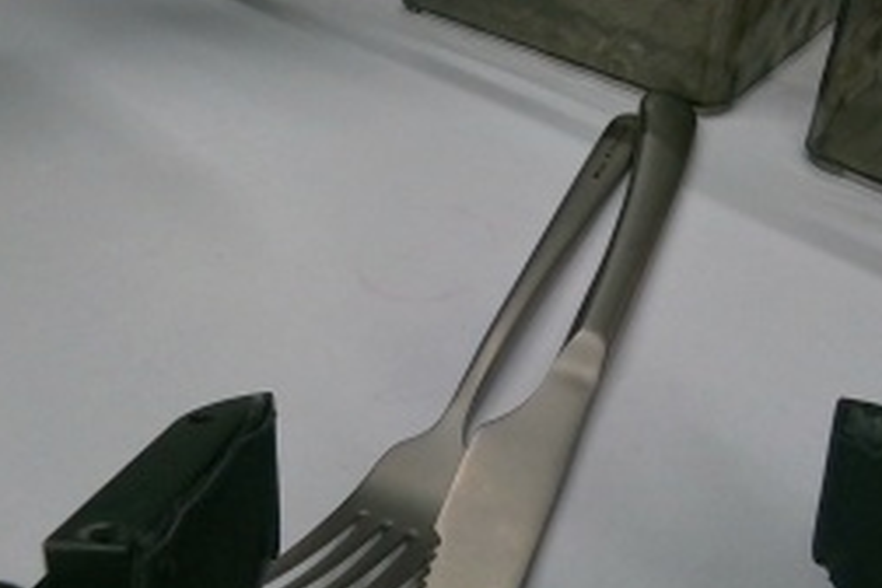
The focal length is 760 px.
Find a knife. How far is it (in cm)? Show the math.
Location: (519, 449)
Endpoints: (477, 433), (565, 468)
Size in the image = sqrt((565 - 477)^2 + (468 - 433)^2) = 95 px
True size ≈ 2.1 cm
Depth = focal length * true size / size in the image = 760 * 2.1 / 95 = 16.8 cm
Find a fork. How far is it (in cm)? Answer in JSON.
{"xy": [376, 530], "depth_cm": 15.5}
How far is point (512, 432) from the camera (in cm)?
16.8
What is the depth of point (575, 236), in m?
0.21
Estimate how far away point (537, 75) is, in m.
0.26
